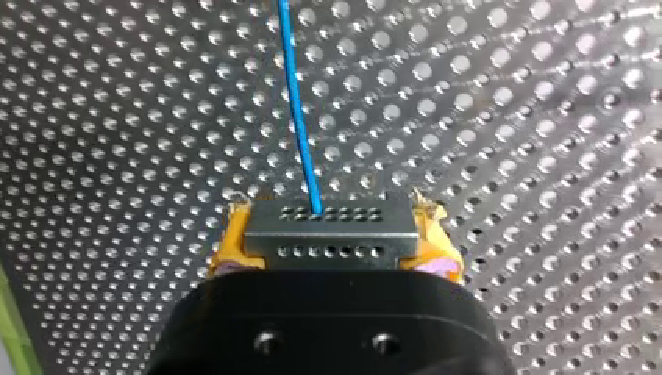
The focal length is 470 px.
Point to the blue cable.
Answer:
(298, 110)

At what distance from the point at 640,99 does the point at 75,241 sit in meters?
0.405

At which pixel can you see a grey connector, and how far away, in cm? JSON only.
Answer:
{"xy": [328, 233], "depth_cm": 11.2}

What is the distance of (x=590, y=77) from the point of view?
236mm

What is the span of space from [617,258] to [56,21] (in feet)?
1.267

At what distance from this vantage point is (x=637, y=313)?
0.267 meters

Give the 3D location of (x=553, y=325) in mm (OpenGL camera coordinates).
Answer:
(134, -76, -286)

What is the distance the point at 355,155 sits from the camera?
28.6 centimetres

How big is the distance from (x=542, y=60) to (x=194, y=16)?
0.672ft

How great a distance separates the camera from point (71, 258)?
39.8cm

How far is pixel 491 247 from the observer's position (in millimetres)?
281

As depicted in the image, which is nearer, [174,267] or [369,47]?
[369,47]

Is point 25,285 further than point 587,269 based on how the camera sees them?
Yes

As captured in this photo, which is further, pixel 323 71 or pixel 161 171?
pixel 161 171

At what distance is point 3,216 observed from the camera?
1.335 ft

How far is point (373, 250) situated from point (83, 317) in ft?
1.303

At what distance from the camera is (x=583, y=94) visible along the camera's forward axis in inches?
9.38

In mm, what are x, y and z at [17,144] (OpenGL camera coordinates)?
(-250, 45, -374)

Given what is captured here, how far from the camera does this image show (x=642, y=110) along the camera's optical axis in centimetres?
23.2
